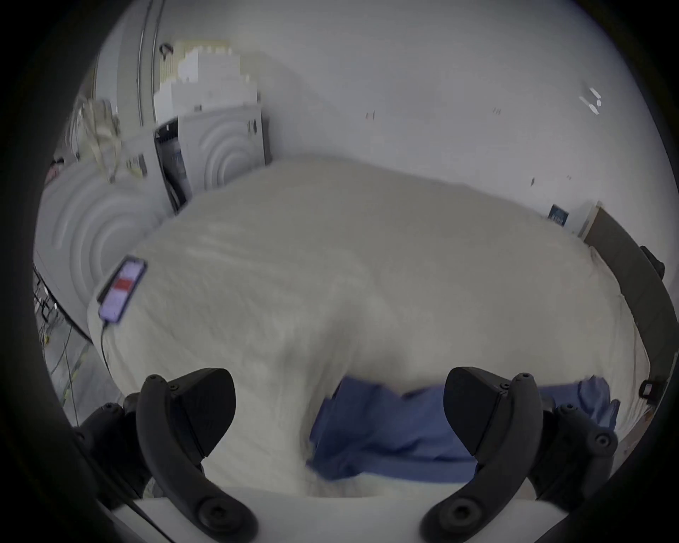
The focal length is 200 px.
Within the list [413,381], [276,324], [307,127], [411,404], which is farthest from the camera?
[307,127]

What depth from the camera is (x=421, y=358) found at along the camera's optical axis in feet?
0.803

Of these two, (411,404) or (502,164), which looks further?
(502,164)

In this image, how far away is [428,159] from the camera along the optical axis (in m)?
0.876

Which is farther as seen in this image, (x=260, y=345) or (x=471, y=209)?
(x=471, y=209)

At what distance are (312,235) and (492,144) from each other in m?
1.048

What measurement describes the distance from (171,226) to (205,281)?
30.5cm

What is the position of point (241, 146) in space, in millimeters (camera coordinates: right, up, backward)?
(-495, 630, -799)

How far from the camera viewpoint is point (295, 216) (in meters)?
0.472

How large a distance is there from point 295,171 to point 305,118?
501 millimetres

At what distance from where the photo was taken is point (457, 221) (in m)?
0.527

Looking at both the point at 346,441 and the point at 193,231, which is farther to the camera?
the point at 193,231

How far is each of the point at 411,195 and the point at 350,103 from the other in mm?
658

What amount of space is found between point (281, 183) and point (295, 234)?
0.325m

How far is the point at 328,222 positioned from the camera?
0.459 m

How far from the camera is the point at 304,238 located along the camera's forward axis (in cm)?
41.3

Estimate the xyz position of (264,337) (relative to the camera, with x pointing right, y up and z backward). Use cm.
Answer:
(-10.5, -9.1, -25.6)

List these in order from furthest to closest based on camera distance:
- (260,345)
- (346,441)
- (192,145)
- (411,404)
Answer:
1. (192,145)
2. (260,345)
3. (411,404)
4. (346,441)

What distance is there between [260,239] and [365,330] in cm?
28.9

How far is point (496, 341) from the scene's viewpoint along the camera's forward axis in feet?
0.837

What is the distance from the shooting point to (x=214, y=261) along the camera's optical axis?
1.154 feet

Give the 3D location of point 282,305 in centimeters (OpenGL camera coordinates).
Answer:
(-8.8, -5.2, -29.4)

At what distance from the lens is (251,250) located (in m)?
0.379
